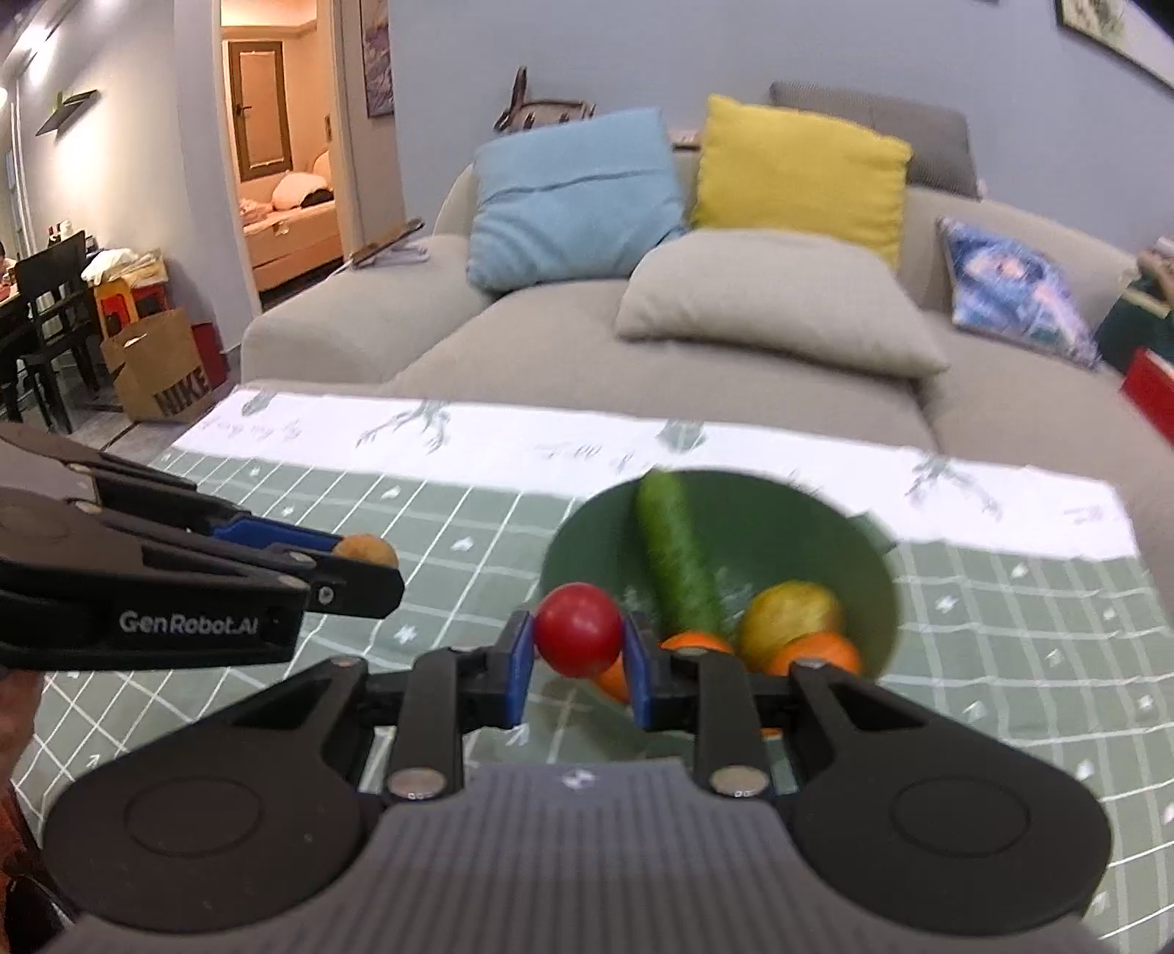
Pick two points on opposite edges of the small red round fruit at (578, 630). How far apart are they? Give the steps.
Real size ≈ 2.5 cm
Edge pixels: (576, 583), (581, 678)
Size in pixels = √((581 - 576)² + (678 - 583)²) = 95 px
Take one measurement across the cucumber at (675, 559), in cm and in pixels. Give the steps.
Real size ≈ 3.3 cm
Edge pixels: (648, 568), (702, 552)
Size in pixels = √((702 - 648)² + (568 - 552)²) = 56 px
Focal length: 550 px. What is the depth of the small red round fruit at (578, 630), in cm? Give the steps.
Depth = focal length · real size / size in pixels = 550 · 2.5 / 95 = 14.5 cm
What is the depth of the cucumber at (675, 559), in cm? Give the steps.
Depth = focal length · real size / size in pixels = 550 · 3.3 / 56 = 32.4 cm
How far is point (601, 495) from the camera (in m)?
0.333
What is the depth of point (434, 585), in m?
0.388
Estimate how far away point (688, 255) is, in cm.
76.1
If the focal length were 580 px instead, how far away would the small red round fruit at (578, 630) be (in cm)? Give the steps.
Depth = focal length · real size / size in pixels = 580 · 2.5 / 95 = 15.3 cm
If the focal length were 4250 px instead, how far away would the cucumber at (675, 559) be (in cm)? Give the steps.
Depth = focal length · real size / size in pixels = 4250 · 3.3 / 56 = 250.4 cm
